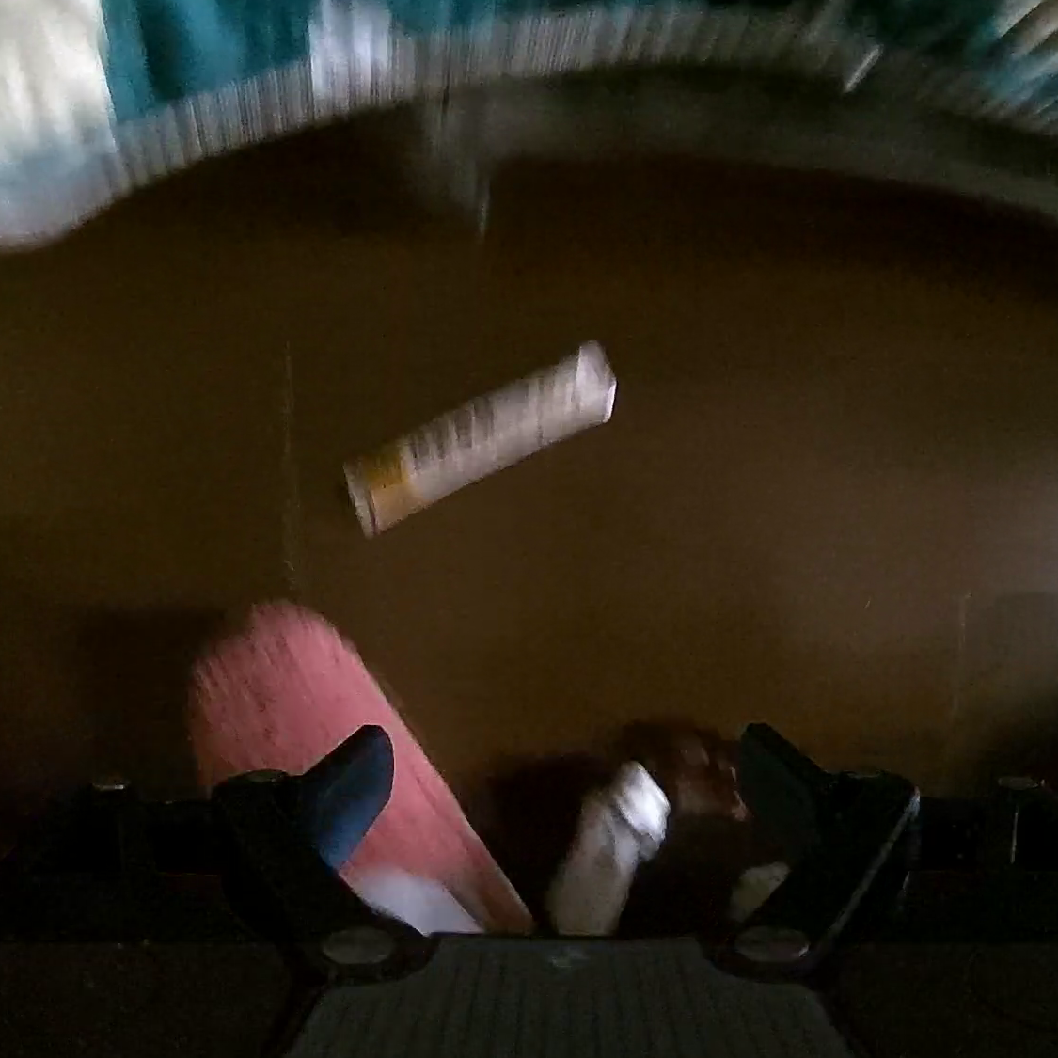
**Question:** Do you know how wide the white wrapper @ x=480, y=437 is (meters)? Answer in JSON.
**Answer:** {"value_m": 0.040}

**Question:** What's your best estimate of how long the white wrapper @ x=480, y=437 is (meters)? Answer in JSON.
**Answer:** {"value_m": 0.153}

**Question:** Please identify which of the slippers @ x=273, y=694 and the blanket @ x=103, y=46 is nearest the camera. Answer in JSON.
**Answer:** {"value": "blanket"}

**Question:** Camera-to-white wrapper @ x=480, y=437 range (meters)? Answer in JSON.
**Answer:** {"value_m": 0.357}

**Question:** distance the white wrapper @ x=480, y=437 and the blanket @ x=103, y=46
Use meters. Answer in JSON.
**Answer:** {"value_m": 0.267}

